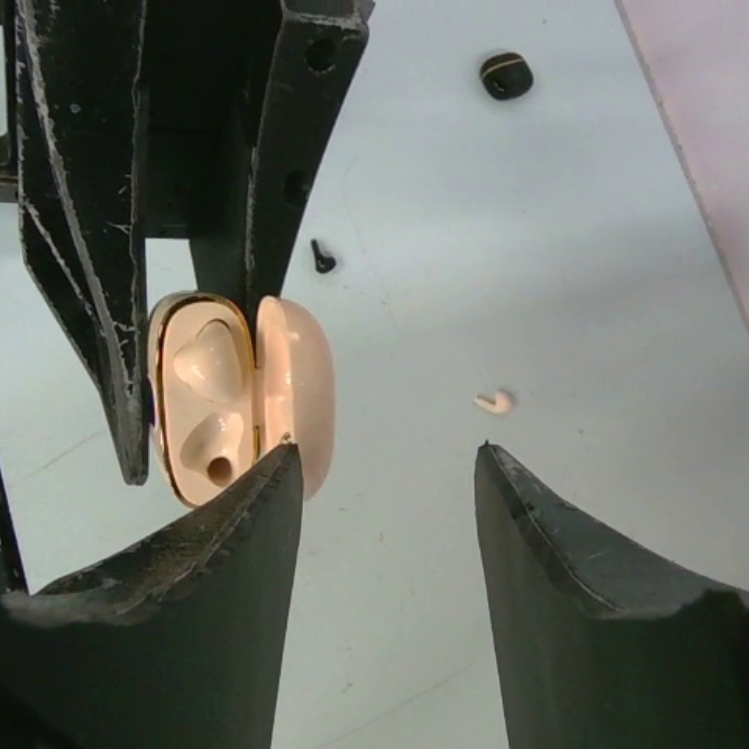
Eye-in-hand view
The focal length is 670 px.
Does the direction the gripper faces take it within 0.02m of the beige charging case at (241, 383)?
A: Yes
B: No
B
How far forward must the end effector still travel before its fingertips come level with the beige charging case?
0.018m
